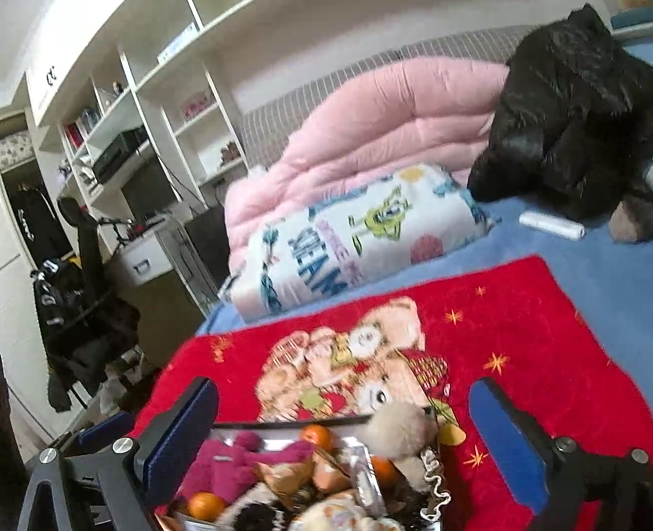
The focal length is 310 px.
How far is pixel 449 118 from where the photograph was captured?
0.819 metres

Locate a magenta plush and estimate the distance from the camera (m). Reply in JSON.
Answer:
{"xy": [228, 461], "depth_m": 0.283}

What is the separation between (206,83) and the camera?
1.302 m

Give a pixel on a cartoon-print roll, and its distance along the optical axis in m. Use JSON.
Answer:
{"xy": [364, 235], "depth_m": 0.684}

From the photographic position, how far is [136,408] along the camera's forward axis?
52.28 inches

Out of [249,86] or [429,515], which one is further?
[249,86]

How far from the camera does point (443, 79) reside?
0.751 m

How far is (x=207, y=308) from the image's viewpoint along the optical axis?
136.5 centimetres

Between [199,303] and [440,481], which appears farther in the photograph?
[199,303]

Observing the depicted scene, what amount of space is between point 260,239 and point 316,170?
0.337 meters

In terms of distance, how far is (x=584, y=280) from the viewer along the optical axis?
1.239 ft

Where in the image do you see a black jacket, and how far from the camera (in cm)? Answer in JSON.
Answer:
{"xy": [570, 125], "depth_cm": 46.8}

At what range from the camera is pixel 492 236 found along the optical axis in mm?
617

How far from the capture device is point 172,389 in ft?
1.877

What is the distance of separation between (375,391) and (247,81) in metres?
1.464

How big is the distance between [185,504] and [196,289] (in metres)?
1.161

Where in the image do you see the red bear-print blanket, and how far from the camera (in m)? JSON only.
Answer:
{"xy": [520, 330], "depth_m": 0.349}

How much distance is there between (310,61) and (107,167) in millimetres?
1216

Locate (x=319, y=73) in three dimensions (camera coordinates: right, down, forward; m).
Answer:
(-0.039, -0.851, 1.182)

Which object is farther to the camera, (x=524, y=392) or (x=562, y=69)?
(x=562, y=69)

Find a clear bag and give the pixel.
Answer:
(362,476)

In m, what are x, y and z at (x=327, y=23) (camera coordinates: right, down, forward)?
(-0.015, -1.073, 1.061)
